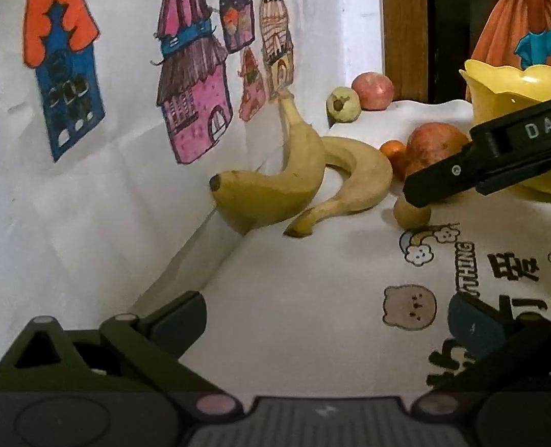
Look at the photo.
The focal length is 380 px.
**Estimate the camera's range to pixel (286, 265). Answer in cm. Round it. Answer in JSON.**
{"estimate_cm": 26}

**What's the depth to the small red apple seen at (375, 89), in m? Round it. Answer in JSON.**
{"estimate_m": 0.53}

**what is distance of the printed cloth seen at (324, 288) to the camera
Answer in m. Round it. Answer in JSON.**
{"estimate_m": 0.23}

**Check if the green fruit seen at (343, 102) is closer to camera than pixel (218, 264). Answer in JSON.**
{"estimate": false}

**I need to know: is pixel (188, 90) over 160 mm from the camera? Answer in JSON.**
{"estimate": true}

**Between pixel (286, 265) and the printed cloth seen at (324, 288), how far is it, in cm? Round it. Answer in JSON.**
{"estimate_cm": 4}

